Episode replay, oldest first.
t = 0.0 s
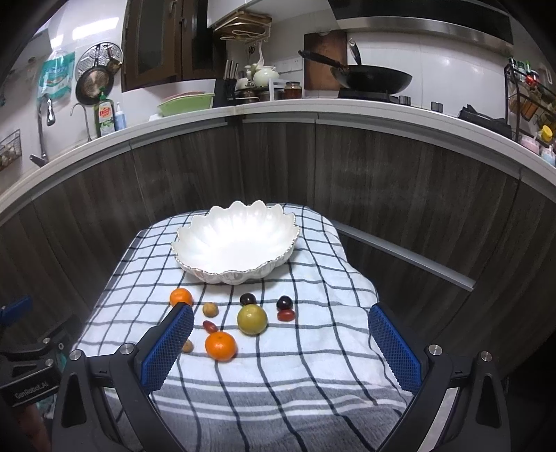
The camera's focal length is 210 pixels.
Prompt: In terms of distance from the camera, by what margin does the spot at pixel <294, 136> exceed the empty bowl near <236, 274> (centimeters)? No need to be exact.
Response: Around 29 cm deeper.

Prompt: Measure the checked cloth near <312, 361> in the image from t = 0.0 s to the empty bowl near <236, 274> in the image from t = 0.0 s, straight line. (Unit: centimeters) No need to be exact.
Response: It comes to 18 cm.

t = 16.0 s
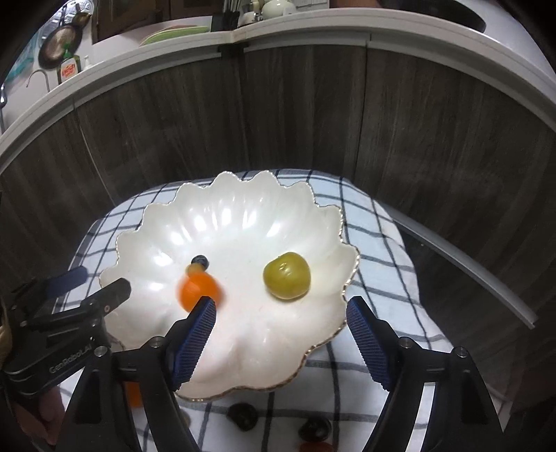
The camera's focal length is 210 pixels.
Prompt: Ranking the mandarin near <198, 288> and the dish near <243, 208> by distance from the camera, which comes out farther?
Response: It's the dish.

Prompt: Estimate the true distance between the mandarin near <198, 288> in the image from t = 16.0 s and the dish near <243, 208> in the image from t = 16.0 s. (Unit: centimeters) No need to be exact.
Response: About 14 cm apart.

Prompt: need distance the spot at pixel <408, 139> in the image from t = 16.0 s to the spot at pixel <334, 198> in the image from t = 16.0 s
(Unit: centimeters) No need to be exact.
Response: It's about 17 cm.

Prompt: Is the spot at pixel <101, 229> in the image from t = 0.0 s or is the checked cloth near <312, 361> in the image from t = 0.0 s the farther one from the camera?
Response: the spot at pixel <101, 229> in the image from t = 0.0 s

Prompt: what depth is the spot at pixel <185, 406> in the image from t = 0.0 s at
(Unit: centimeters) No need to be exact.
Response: Its depth is about 20 cm.

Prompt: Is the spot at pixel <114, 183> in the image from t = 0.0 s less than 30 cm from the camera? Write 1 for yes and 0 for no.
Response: 0

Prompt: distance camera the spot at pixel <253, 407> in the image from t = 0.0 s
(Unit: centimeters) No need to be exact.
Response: I'd estimate 21 cm.

